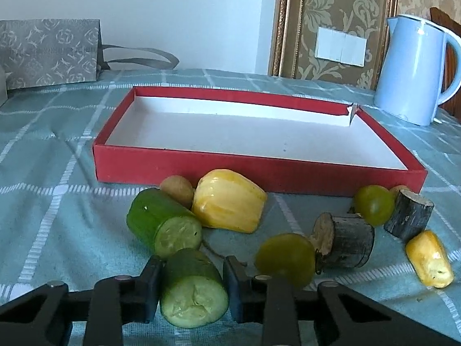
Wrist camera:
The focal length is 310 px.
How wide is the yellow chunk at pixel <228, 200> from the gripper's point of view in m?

0.048

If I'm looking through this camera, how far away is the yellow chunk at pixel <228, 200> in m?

0.202

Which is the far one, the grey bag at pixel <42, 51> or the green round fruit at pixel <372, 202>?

grey bag

